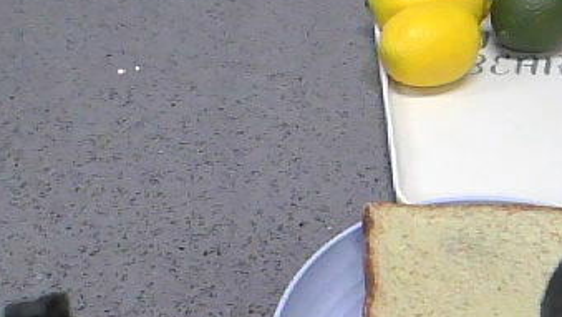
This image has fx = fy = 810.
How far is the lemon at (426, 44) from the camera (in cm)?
55.3
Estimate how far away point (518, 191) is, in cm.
48.7
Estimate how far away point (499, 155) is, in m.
0.515
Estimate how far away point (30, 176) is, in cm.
48.6
